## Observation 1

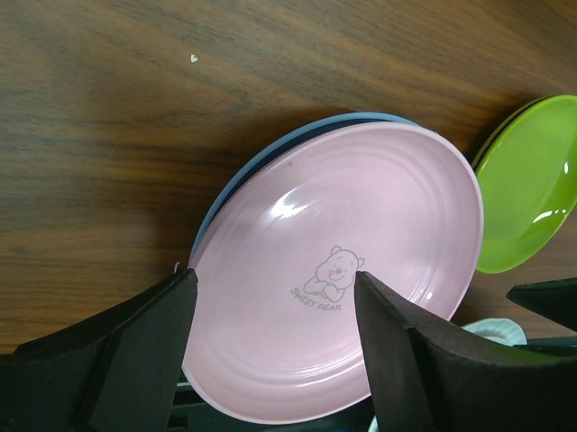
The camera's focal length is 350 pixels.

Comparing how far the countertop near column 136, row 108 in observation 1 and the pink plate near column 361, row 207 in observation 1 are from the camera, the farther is the pink plate.
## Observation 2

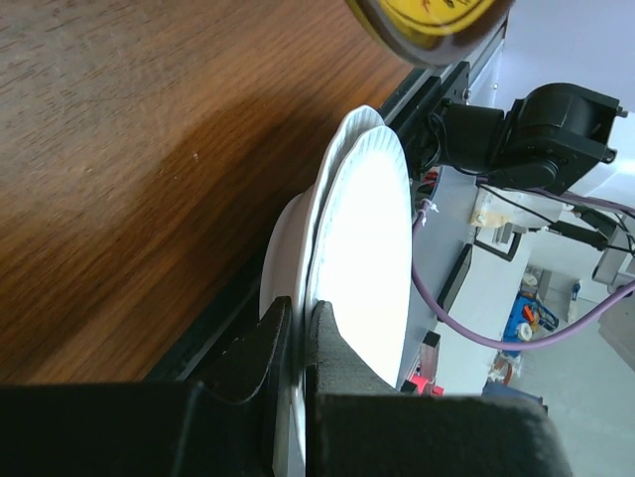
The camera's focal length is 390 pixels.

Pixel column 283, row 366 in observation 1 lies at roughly twenty-three centimetres from the camera.
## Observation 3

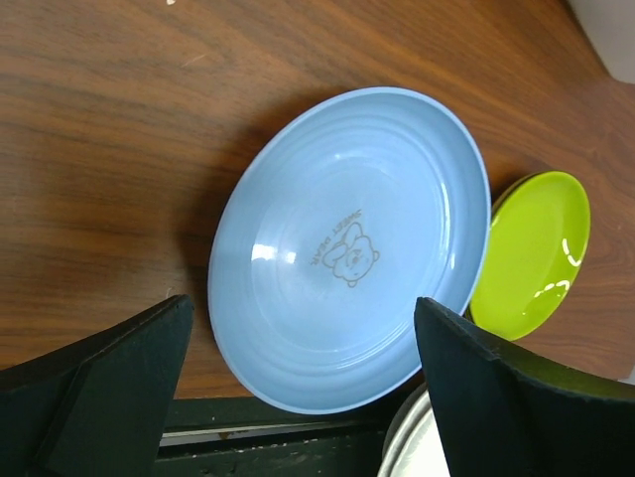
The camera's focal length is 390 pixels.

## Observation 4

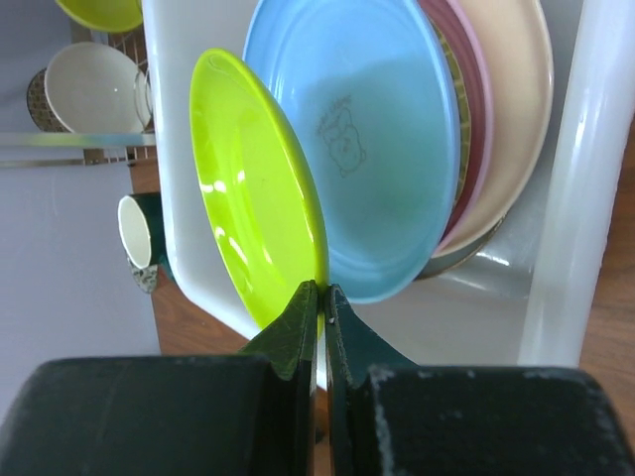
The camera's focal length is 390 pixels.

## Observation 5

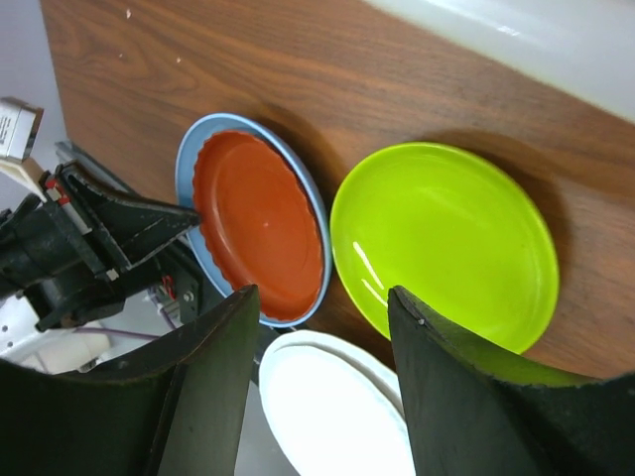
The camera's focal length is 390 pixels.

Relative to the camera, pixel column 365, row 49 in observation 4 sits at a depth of twenty-one centimetres.
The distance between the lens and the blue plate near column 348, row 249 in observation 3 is twenty-four centimetres.
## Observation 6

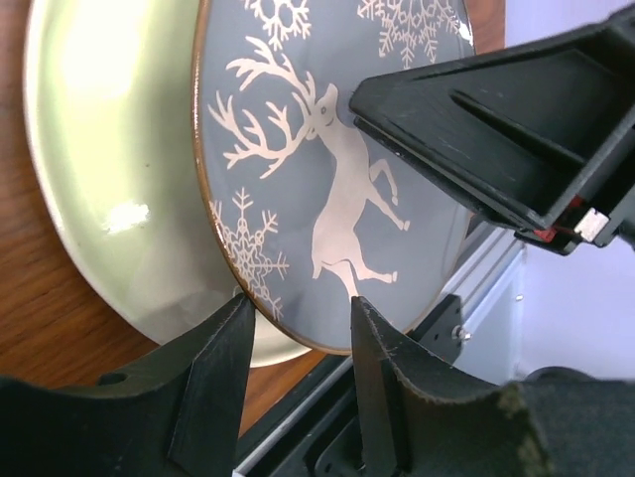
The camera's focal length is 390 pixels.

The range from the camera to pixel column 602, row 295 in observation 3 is forty-eight centimetres.
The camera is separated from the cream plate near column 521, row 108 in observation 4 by twenty centimetres.
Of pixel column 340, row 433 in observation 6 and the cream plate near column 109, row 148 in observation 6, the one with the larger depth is pixel column 340, row 433 in observation 6.
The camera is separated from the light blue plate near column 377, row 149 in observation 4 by twenty-two centimetres.
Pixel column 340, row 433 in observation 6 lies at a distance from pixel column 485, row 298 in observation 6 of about twenty-five centimetres.
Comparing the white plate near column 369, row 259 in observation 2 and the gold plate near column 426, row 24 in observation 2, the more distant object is the white plate.
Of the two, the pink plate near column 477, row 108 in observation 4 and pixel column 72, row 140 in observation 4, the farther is pixel column 72, row 140 in observation 4.
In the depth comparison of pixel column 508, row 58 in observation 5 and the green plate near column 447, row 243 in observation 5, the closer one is pixel column 508, row 58 in observation 5.
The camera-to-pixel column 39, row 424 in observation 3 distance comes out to seven centimetres.
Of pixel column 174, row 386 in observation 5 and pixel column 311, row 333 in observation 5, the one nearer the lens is pixel column 174, row 386 in observation 5.
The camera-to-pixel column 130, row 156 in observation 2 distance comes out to fourteen centimetres.
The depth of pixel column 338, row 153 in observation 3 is twenty-one centimetres.
